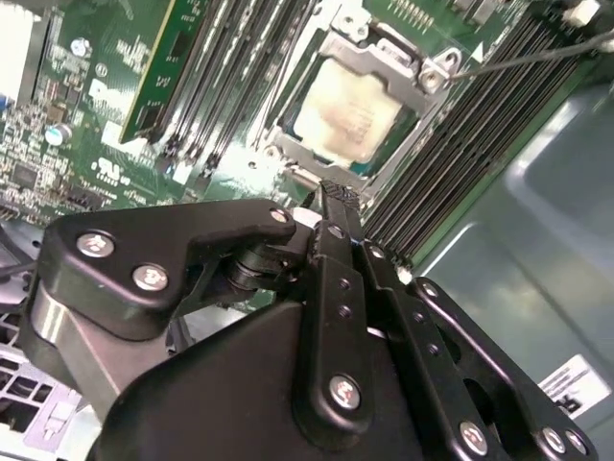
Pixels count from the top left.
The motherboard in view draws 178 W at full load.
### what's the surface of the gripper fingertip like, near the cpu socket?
It has a fine grid of small raised bumps.

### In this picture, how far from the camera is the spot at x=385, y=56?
17.0 cm

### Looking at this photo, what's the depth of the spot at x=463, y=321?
11.0 cm

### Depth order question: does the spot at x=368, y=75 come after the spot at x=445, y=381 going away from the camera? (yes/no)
yes

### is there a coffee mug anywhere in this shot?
No, there's no coffee mug in view.

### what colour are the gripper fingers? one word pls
Black

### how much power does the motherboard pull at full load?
It draws 178 W at full load.

